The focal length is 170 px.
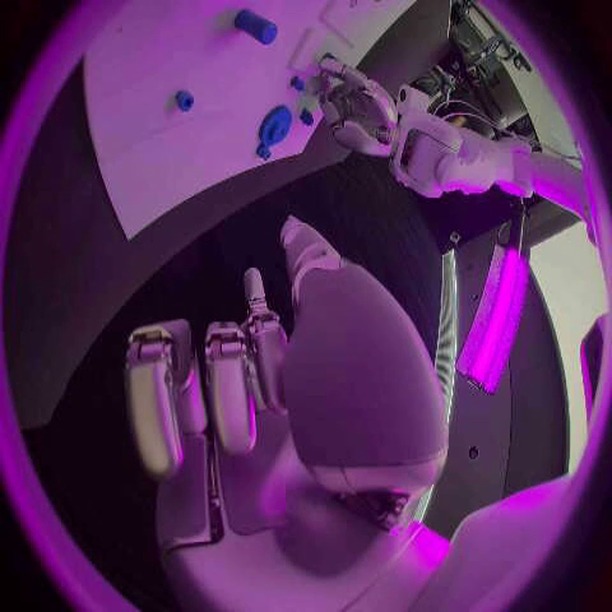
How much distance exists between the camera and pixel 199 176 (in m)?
0.19

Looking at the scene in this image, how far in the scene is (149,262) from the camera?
230 millimetres

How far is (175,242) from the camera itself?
266mm

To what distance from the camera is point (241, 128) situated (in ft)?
0.59

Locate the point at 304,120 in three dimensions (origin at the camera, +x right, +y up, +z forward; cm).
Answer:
(0.5, 27.4, 24.7)

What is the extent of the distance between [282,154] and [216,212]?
17.3 cm

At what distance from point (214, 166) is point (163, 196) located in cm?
8.3

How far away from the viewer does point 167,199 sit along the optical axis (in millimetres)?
172

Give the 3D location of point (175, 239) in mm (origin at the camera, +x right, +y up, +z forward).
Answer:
(-233, 99, 259)

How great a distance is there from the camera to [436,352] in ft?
4.46

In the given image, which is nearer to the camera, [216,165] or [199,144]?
[199,144]

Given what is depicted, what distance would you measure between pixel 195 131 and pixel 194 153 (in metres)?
0.03

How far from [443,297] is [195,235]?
231.9 cm

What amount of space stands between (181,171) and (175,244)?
0.15 meters

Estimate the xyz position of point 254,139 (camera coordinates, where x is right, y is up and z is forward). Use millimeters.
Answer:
(-75, 212, 219)

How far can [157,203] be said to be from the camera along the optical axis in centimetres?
16.0

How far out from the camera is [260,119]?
0.19 m

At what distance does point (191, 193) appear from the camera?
0.20 metres

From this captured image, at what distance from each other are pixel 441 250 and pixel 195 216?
2.88 meters
